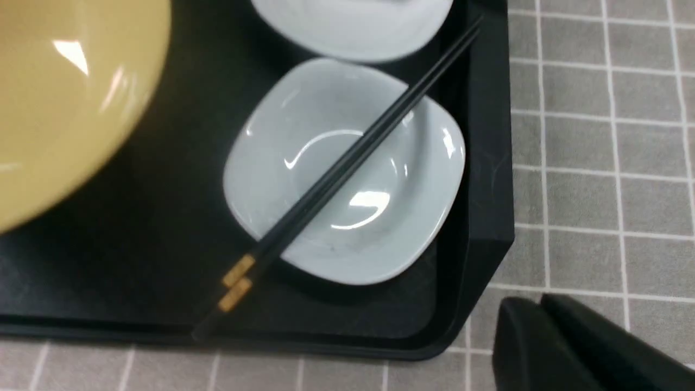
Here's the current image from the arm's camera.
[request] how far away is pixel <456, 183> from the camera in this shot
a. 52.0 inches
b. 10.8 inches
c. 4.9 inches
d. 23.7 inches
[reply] b
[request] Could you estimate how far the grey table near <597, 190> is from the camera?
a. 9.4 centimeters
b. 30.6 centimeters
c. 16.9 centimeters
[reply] b
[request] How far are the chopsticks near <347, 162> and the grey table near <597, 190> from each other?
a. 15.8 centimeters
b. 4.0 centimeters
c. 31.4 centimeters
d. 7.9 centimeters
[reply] a
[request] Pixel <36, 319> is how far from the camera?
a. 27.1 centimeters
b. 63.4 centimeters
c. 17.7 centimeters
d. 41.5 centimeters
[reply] a
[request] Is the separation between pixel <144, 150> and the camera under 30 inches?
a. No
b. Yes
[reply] b
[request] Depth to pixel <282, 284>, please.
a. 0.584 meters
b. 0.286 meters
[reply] b
